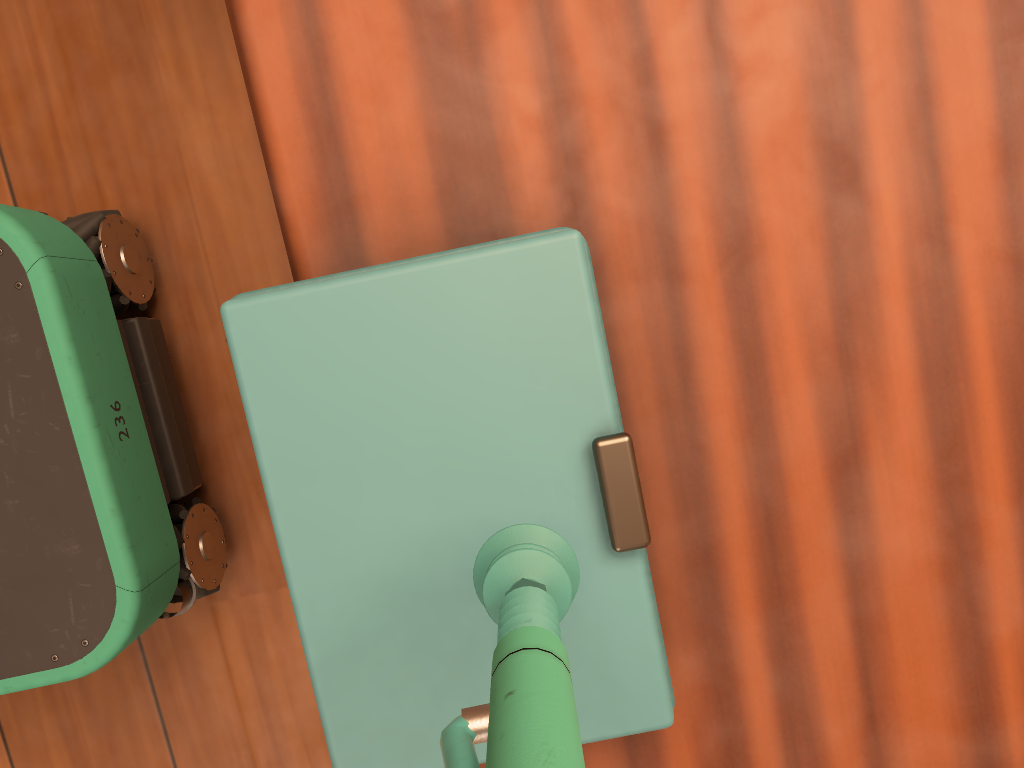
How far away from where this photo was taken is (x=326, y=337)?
0.866 ft

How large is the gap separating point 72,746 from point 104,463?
594 millimetres

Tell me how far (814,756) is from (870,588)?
0.081 m

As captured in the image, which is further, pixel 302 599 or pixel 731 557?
pixel 731 557

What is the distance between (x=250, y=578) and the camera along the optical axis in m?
1.061

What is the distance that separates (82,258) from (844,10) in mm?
826

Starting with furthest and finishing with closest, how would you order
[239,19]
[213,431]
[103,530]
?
[213,431] > [103,530] > [239,19]

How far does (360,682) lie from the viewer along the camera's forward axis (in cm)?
27.8

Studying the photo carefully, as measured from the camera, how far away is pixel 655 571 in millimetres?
314

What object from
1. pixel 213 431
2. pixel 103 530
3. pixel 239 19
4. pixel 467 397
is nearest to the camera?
pixel 467 397

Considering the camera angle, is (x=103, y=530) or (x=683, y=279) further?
(x=103, y=530)

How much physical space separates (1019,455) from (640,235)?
7.39 inches

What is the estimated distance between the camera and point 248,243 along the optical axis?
1009mm

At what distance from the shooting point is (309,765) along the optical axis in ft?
3.585

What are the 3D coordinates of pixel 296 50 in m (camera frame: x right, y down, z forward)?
(-0.087, -0.134, 0.291)

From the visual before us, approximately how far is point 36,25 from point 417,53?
980 millimetres

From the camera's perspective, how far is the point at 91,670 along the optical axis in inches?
31.74

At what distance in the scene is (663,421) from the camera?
0.307 metres

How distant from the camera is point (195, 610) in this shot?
3.499ft

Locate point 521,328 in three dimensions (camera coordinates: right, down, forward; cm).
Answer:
(0.3, -2.0, 26.4)

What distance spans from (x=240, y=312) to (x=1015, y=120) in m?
0.315

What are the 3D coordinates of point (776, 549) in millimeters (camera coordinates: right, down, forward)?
(114, 72, 313)

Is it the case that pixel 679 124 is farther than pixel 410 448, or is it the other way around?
pixel 679 124
